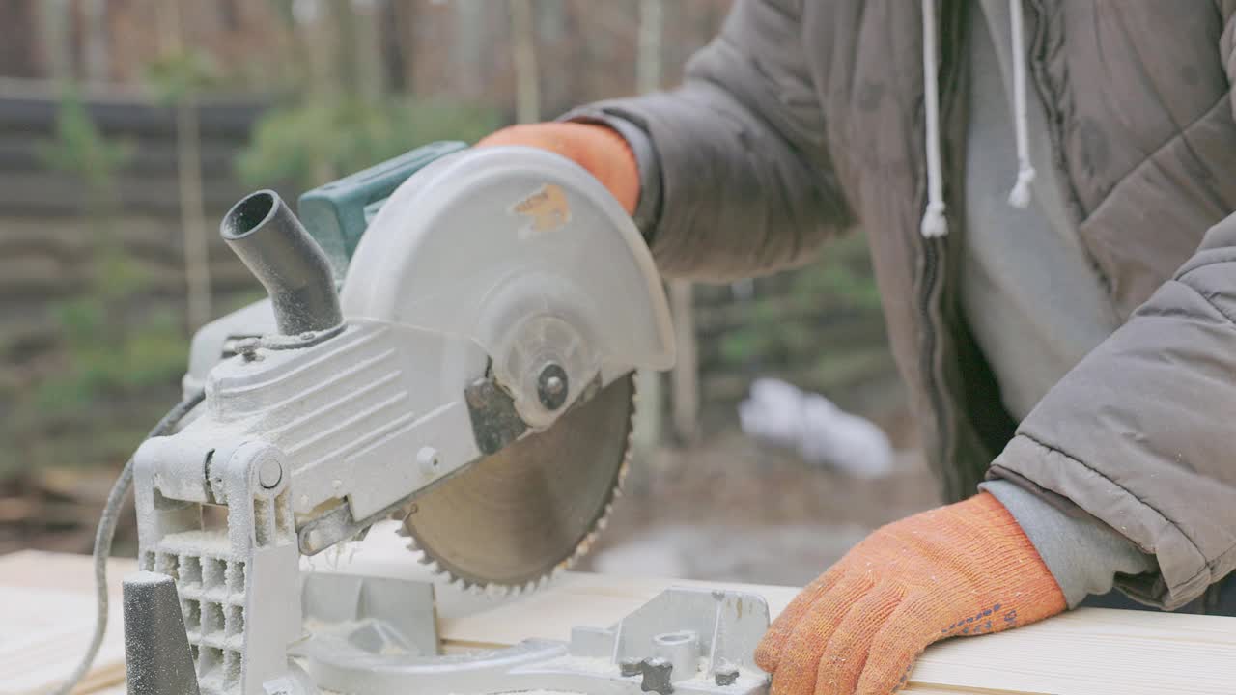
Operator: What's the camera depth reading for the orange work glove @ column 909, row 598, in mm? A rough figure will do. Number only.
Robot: 1043
